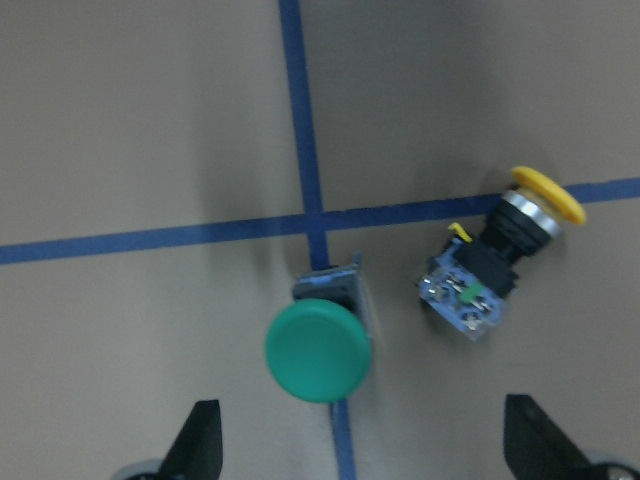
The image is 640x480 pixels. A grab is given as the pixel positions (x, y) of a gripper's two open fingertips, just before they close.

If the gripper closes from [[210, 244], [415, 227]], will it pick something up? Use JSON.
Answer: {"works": false, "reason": "misses"}

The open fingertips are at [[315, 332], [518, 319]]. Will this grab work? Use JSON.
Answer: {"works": false, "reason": "finger_hits_object"}

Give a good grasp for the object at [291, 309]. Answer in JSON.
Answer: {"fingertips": [[247, 320], [389, 338]]}

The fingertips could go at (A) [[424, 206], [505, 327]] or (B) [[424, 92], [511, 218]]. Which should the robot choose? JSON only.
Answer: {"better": "A", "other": "finger_hits_object"}

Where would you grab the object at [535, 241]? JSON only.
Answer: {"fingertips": [[432, 207], [527, 281]]}

